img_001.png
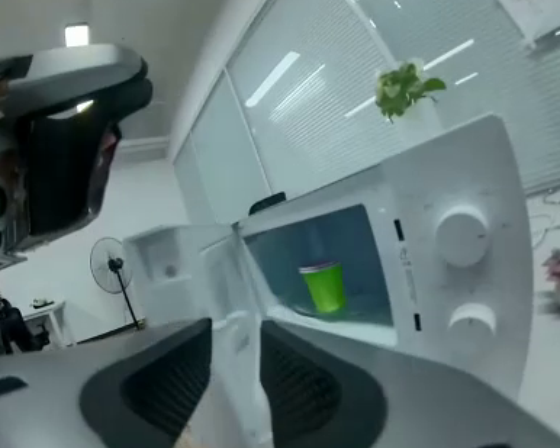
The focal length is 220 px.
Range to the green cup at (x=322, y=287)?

0.36 meters

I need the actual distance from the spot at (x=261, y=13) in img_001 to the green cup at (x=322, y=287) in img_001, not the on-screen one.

1.77 meters

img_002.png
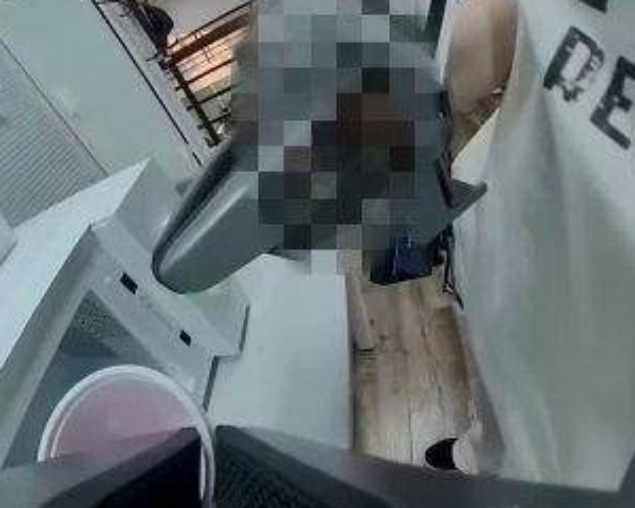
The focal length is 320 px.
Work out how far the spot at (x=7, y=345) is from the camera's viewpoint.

0.14 meters

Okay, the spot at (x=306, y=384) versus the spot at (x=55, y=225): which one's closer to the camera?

the spot at (x=55, y=225)

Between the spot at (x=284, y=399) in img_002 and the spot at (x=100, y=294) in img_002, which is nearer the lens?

the spot at (x=100, y=294) in img_002

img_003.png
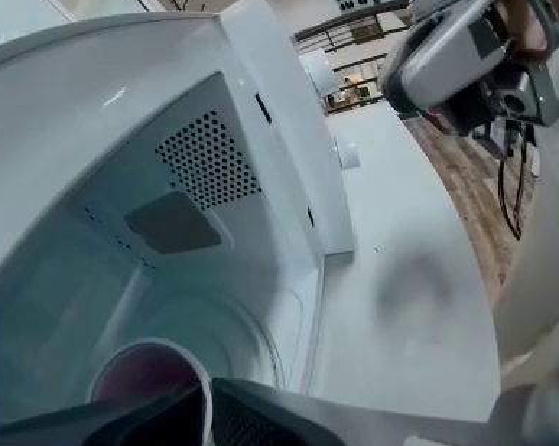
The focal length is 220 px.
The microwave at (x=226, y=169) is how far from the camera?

0.16 meters

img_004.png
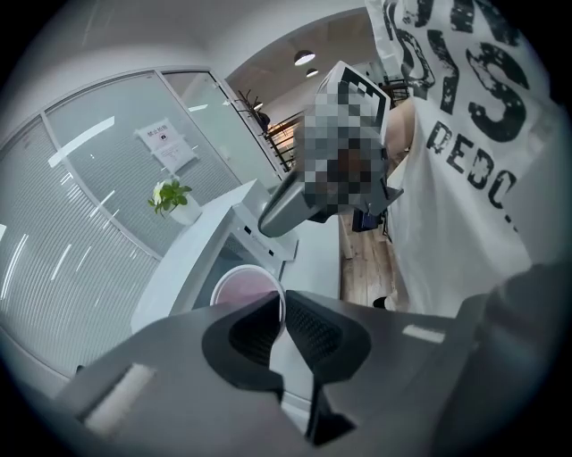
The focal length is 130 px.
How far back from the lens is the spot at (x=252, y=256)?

0.34 meters

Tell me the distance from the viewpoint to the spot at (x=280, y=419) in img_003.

0.06 meters

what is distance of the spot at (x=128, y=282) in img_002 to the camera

0.26 meters

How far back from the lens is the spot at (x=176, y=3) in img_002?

1.99 meters

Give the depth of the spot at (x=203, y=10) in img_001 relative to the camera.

1.53 meters

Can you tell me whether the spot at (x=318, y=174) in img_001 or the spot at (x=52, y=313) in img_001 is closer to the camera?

the spot at (x=318, y=174) in img_001

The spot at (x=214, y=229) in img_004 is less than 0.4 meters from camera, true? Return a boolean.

true

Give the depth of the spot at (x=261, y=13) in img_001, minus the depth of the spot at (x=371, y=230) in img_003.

0.87 meters

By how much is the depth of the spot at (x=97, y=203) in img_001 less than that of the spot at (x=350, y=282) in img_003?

0.12 meters

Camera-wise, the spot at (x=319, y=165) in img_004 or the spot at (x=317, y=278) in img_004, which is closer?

the spot at (x=319, y=165) in img_004

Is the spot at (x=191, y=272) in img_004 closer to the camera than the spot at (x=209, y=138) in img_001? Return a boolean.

true

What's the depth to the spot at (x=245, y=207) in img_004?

0.27 meters

